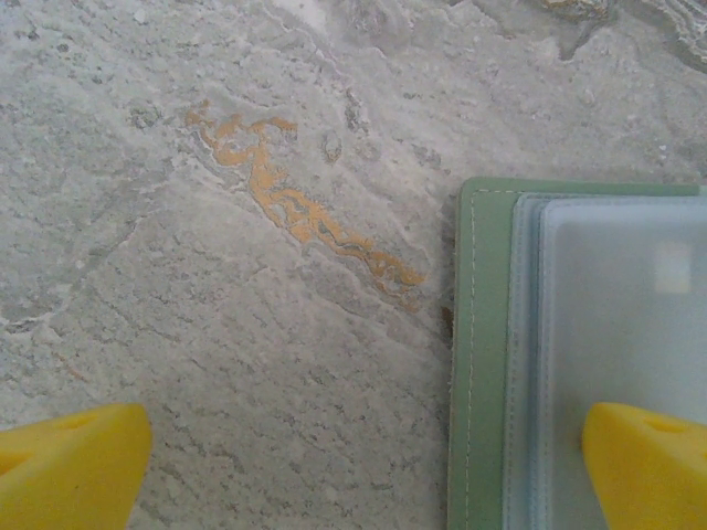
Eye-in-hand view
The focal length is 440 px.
Is point [598, 316] less than 190 mm out from the lens? True or false?
Answer: True.
Estimate the distance from the camera to point [83, 124]. Answer in mm.
Answer: 108
How much distance separates the camera from point [238, 379] in mm?
Answer: 105
Tell me the distance between the camera and point [440, 194]. Answer in mm.
Answer: 106
how far away is point [246, 39] from point [506, 421]
Answer in mm.
Answer: 112
So how far away from us is point [246, 39] in this picture in mm?
Answer: 108
Along the viewing direction, how far away is point [42, 212] in mm?
Answer: 107
How far is point [506, 421] from where the picture was taken in mm?
Answer: 98
